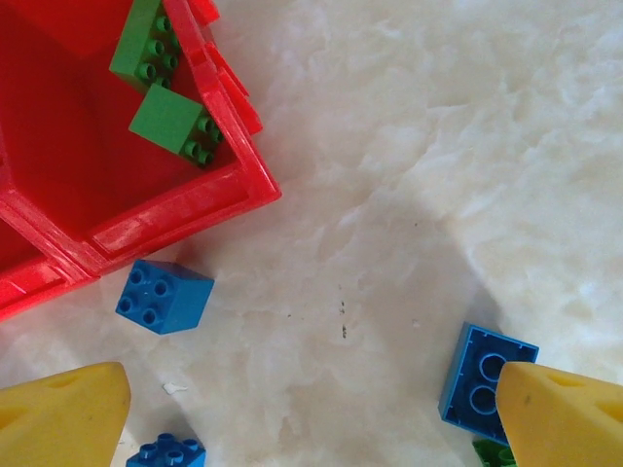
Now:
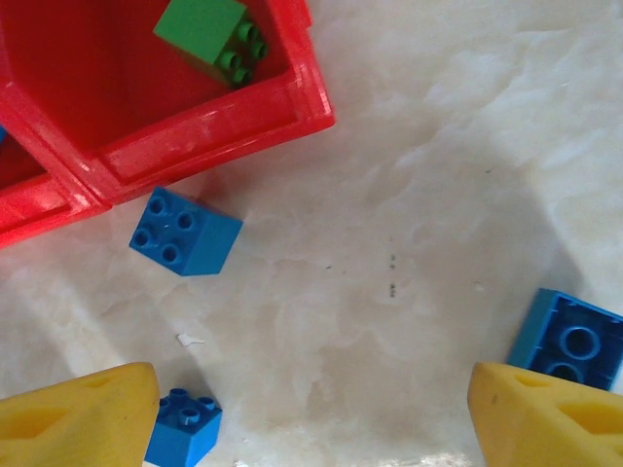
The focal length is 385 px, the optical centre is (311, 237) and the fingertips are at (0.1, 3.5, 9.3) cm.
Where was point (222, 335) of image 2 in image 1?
[202, 381]
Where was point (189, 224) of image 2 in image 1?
[164, 291]
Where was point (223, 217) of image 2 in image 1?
[195, 280]
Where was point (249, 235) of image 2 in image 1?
[220, 291]
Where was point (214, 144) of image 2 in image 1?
[183, 220]
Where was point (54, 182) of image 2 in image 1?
[50, 261]
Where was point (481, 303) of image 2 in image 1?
[418, 338]
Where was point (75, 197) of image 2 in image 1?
[68, 271]
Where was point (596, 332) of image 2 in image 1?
[507, 357]
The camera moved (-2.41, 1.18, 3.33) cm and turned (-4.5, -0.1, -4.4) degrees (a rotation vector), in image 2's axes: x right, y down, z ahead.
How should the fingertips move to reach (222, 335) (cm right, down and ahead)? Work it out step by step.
Same point in image 1: (202, 381)
Lens distortion: small
With the camera's turn undone = (202, 381) rotated by (4.5, 0.1, 4.4) degrees = (196, 339)
Parallax in x = 196 − 222 = -26 px
Pixels from centre = 196 − 311 = -115 px
Depth = (focal length × move right − pixels from centre × move ahead) / parallax = (385 × (-2.41) − (-115) × 3.33) / (-26) = (-927.85 − (-382.95)) / (-26) = -544.9 / (-26) = 21.0 cm
Right of the camera = (x − centre x) × depth / focal length = (222 − 311) × 21.0 / 385 = -4.9 cm
Down from the camera = (y − centre y) × depth / focal length = (335 − 237) × 21.0 / 385 = 5.3 cm
From the fingertips = (right, down, depth) − fingertips = (-4.9, 5.3, 21.0) − (0.1, 3.5, 9.3) = (-5.0, 1.8, 11.7) cm
Between the fingers? no
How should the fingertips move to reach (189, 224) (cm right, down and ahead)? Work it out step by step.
Same point in image 1: (164, 291)
Lens distortion: small
With the camera's turn undone = (164, 291) rotated by (4.5, 0.1, 4.4) degrees = (163, 249)
Parallax in x = 163 − 189 = -26 px
Pixels from centre = 163 − 311 = -148 px
Depth = (focal length × move right − pixels from centre × move ahead) / parallax = (385 × (-2.41) − (-148) × 3.33) / (-26) = (-927.85 − (-492.84)) / (-26) = -435.01 / (-26) = 16.7 cm
Right of the camera = (x − centre x) × depth / focal length = (189 − 311) × 16.7 / 385 = -5.3 cm
Down from the camera = (y − centre y) × depth / focal length = (224 − 237) × 16.7 / 385 = -0.6 cm
From the fingertips = (right, down, depth) − fingertips = (-5.3, -0.6, 16.7) − (0.1, 3.5, 9.3) = (-5.4, -4.1, 7.4) cm
Between the fingers? no
